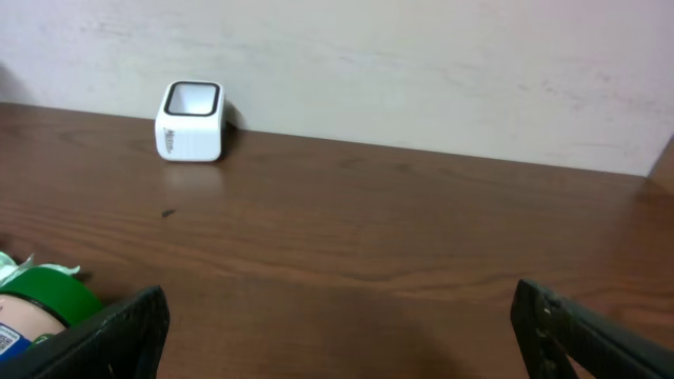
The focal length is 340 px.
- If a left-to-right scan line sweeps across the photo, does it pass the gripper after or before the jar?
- After
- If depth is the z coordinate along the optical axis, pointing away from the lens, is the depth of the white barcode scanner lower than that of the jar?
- No
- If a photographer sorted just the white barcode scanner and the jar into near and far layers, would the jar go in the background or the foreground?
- The foreground
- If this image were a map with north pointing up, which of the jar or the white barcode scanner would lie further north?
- The white barcode scanner
